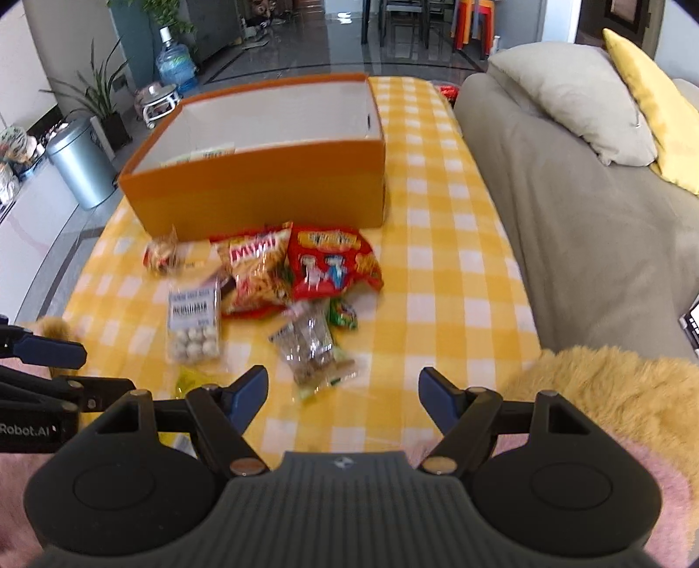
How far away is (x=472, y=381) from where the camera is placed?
0.860ft

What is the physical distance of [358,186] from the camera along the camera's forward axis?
31.9 cm

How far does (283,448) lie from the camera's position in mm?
242

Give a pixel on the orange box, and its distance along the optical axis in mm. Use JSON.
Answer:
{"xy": [262, 192], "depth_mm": 319}

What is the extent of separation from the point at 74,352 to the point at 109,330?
0.608ft

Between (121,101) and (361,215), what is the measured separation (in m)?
2.417

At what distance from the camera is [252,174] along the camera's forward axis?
300 millimetres

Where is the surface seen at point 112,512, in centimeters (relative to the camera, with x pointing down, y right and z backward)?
(3.7, -3.9, -3.5)

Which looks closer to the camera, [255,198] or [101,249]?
[255,198]

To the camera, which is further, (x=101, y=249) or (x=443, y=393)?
(x=101, y=249)

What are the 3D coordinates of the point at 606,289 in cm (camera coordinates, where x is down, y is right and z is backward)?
(-0.7, 35.3, -33.9)

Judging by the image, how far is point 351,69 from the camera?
6.061 ft

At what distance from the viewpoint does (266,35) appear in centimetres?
290.0

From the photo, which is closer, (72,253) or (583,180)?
(583,180)

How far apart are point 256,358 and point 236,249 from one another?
0.333 feet

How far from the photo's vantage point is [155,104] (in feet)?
4.953

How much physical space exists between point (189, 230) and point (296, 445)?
0.272 metres

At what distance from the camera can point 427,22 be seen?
2131 millimetres
